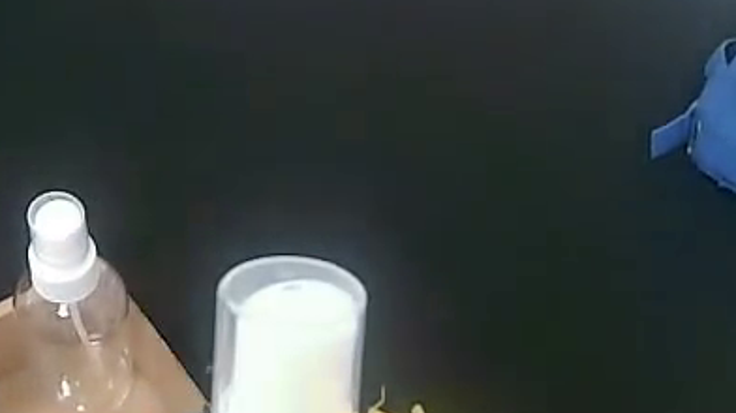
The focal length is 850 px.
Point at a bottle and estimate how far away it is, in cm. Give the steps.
Pixel: (70, 299)
Edges: (20, 320), (124, 289)
Size in the image = √((124 - 20)² + (320 - 289)²) = 109 px
Real size ≈ 4.3 cm
Depth = focal length · real size / size in the image = 850 · 4.3 / 109 = 33.5 cm
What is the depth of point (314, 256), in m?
0.454
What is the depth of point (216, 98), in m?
0.498
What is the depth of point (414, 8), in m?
0.559
